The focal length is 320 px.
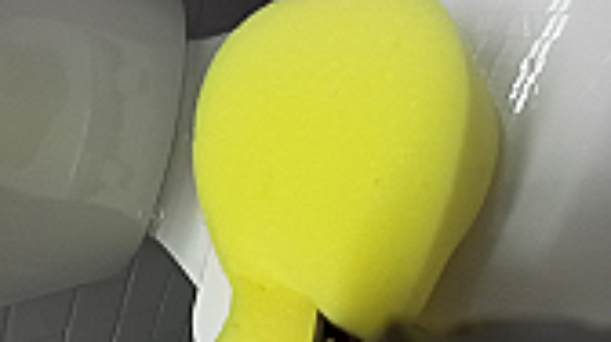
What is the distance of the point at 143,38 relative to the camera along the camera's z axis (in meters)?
0.29

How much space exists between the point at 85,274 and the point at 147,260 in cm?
26.9

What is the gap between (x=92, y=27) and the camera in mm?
261

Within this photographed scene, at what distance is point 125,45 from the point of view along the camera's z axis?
0.922ft

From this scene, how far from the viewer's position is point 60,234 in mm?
285

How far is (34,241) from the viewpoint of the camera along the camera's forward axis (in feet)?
0.90

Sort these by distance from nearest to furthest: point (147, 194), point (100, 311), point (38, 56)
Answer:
point (38, 56) → point (147, 194) → point (100, 311)

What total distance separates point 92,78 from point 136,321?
51.9cm

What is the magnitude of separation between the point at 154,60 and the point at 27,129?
0.390 ft

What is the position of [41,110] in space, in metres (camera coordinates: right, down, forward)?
(-0.198, -0.049, 0.245)

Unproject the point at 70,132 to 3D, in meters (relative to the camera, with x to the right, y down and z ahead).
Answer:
(-0.189, -0.034, 0.264)

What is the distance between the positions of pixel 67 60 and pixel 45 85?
0.085 ft

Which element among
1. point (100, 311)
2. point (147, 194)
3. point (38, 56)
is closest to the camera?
point (38, 56)

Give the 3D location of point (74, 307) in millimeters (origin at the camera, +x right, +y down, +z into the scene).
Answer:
(-366, 220, 519)

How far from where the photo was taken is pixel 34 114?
0.795 ft

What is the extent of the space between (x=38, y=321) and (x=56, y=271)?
28.5 centimetres

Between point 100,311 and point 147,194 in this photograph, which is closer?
point 147,194

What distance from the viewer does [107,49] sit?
0.27m

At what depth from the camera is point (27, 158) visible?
247 mm

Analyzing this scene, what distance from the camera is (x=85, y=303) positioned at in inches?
20.91

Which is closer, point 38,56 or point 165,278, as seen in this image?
point 38,56

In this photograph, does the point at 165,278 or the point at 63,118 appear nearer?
the point at 63,118

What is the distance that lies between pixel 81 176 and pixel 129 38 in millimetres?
130
